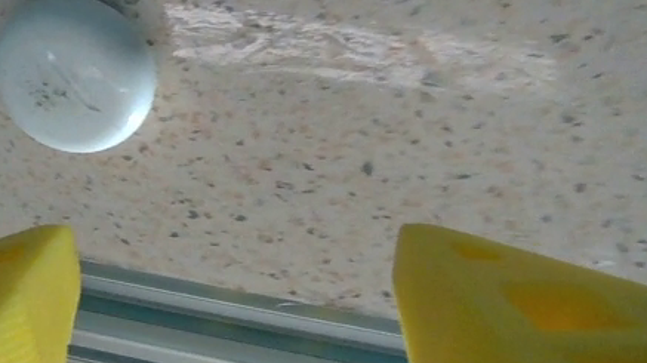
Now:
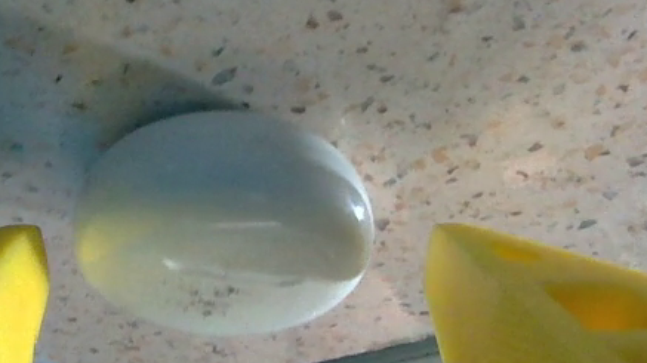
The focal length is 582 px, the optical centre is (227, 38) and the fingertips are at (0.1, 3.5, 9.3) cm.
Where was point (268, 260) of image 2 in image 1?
[93, 87]
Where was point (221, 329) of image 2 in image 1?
[33, 126]
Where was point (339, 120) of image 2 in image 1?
[163, 62]
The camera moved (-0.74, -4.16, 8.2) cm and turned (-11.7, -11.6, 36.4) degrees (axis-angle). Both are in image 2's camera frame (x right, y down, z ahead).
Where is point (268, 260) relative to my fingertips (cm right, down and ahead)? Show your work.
Same point in image 1: (93, 87)
Lens distortion: small
Without the rotation = (93, 87) rotated by (11.7, 11.6, -36.4) degrees = (224, 8)
Disparity in y = 8 − 260 = -252 px
Pixels from centre = 8 − 38 = -30 px
Depth = (focal length × move down − pixels from centre × move ahead) ÷ disparity = (582 × (-4.16) − (-30) × 8.2) ÷ (-252) = (-2421.12 − (-246)) ÷ (-252) = -2175.12 ÷ (-252) = 8.6 cm
Right of the camera = (x − centre x) × depth ÷ focal length = (268 − 227) × 8.6 ÷ 582 = 0.6 cm
Down from the camera = (y − centre y) × depth ÷ focal length = (260 − 38) × 8.6 ÷ 582 = 3.3 cm
From the fingertips = (right, down, depth) − fingertips = (0.6, 3.3, 8.6) − (0.1, 3.5, 9.3) = (0.5, -0.2, -0.7) cm
Is that point where the fingertips would close? yes
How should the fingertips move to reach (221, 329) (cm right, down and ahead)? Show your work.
Same point in image 1: (33, 126)
Lens distortion: small
Without the rotation = (33, 126) rotated by (11.7, 11.6, -36.4) degrees = (201, 69)
Disparity in y = 69 − 329 = -260 px
Pixels from centre = 69 − 38 = 31 px
Depth = (focal length × move down − pixels from centre × move ahead) ÷ disparity = (582 × (-4.16) − 31 × 8.2) ÷ (-260) = (-2421.12 − 254.2) ÷ (-260) = -2675.32 ÷ (-260) = 10.3 cm
Right of the camera = (x − centre x) × depth ÷ focal length = (221 − 227) × 10.3 ÷ 582 = -0.1 cm
Down from the camera = (y − centre y) × depth ÷ focal length = (329 − 38) × 10.3 ÷ 582 = 5.2 cm
From the fingertips = (right, down, depth) − fingertips = (-0.1, 5.2, 10.3) − (0.1, 3.5, 9.3) = (-0.2, 1.7, 1.0) cm
Is that point where the fingertips would close? no
